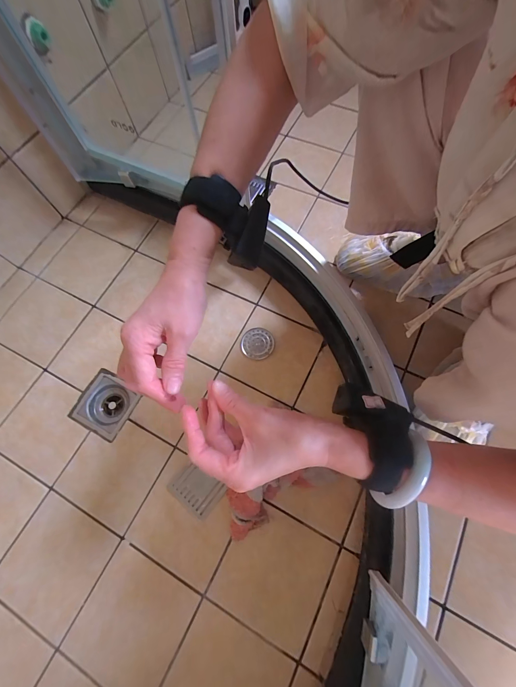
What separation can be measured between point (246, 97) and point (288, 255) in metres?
0.289

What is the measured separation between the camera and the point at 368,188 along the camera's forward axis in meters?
0.363

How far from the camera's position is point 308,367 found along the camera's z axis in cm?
52.0

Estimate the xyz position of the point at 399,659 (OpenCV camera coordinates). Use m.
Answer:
(0.149, 0.333, 0.301)

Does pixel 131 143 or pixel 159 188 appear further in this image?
pixel 131 143

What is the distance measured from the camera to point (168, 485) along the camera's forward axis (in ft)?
1.513

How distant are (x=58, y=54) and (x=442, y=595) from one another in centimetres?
103.1

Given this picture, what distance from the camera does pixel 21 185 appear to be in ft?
1.758

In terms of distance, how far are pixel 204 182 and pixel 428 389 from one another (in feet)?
0.928

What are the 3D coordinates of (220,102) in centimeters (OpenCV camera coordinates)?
(-3.1, -20.0, 23.7)

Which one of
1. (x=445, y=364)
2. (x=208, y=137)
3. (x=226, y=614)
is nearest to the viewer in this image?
(x=208, y=137)

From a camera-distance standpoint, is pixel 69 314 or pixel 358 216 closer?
pixel 358 216

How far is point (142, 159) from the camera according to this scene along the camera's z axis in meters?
0.678

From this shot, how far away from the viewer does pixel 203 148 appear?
0.799ft

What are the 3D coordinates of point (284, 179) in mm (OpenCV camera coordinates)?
(57, -359, 625)

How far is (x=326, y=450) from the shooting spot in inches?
9.10

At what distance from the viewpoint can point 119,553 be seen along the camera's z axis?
43.3 centimetres

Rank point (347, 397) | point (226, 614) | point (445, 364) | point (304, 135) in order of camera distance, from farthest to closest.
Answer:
point (304, 135)
point (445, 364)
point (226, 614)
point (347, 397)

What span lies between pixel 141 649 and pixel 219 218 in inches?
22.16

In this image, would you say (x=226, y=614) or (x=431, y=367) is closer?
(x=226, y=614)

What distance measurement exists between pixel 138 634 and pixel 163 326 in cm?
45.4

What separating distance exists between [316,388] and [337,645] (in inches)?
13.59

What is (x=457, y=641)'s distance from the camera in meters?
0.373
